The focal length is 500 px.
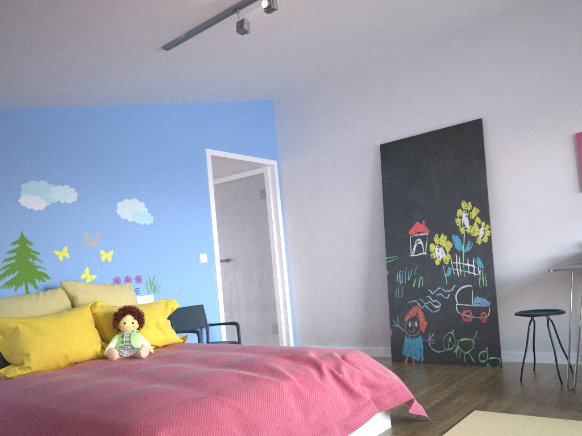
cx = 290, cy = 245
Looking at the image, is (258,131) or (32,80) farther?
(258,131)

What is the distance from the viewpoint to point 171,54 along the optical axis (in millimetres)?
3080

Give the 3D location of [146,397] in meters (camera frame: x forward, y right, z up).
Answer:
(1.93, -0.55, -0.58)

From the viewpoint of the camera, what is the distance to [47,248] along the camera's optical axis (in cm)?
353

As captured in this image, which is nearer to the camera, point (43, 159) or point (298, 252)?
point (43, 159)

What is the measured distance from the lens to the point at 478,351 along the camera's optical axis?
403cm

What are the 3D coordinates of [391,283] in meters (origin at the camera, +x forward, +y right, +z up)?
(4.57, 0.92, -0.34)

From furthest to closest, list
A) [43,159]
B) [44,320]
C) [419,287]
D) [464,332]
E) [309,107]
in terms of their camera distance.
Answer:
[309,107]
[419,287]
[464,332]
[43,159]
[44,320]

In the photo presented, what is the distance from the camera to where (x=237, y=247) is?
583 cm

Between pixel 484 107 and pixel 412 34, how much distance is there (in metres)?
0.85

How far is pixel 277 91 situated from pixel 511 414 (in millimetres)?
3752

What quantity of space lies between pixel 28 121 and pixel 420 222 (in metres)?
3.18

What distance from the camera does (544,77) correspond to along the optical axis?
12.8ft

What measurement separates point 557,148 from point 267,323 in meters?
3.31

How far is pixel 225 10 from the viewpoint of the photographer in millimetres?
2564

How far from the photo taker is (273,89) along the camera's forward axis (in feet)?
16.6

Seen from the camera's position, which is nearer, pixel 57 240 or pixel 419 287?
pixel 57 240

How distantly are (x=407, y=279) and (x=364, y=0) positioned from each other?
240cm

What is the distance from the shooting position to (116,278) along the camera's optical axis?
3915 mm

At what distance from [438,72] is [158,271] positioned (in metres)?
2.98

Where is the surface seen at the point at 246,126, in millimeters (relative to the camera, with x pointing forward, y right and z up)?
(5260, -466, 1249)

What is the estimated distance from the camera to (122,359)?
298cm

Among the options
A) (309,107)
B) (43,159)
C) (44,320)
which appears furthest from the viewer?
(309,107)
